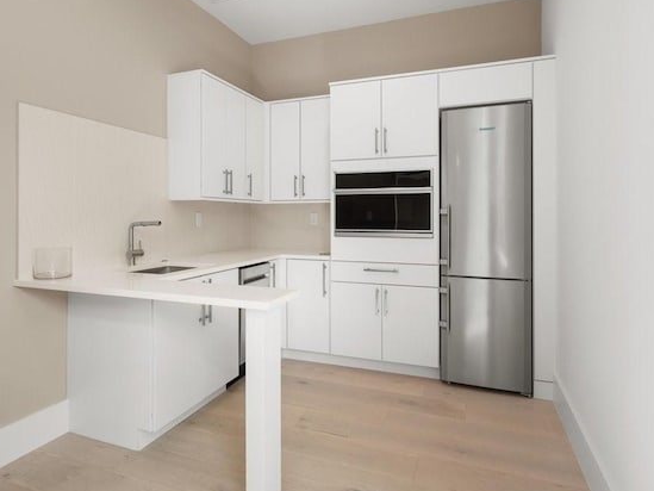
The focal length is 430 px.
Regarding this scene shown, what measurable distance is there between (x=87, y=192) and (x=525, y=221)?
108 inches

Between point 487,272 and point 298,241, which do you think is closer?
point 487,272

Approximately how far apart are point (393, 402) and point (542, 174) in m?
1.77

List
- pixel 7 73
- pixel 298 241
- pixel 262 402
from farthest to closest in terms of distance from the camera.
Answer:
pixel 298 241
pixel 7 73
pixel 262 402

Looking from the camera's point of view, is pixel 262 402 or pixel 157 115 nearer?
pixel 262 402

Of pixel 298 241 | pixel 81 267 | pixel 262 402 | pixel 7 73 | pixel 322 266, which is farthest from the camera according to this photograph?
pixel 298 241

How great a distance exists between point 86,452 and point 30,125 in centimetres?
167

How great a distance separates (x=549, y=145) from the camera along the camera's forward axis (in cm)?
288

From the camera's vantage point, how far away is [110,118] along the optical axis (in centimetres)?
262

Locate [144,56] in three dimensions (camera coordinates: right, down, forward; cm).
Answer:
(-124, -127, 291)

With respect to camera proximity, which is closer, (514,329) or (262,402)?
(262,402)

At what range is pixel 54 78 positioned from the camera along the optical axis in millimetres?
2252

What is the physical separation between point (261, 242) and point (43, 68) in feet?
8.04

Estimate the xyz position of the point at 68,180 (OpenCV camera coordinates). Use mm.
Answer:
(-1425, -357, 2322)

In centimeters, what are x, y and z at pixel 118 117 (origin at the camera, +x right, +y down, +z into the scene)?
(-131, -80, 269)

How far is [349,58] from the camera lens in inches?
159

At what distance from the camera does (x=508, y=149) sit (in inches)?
116

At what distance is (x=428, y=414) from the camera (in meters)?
2.66

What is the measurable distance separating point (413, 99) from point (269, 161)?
1.39 metres

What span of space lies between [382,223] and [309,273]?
739 millimetres

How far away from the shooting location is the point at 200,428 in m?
2.38

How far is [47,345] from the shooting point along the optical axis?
7.21 ft

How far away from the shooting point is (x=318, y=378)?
3218 millimetres
